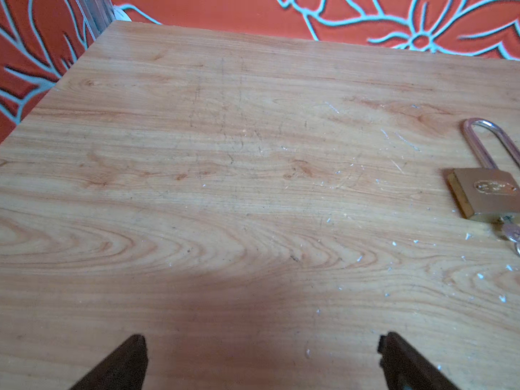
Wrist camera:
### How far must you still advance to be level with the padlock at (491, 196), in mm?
125

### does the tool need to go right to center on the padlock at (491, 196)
Yes.

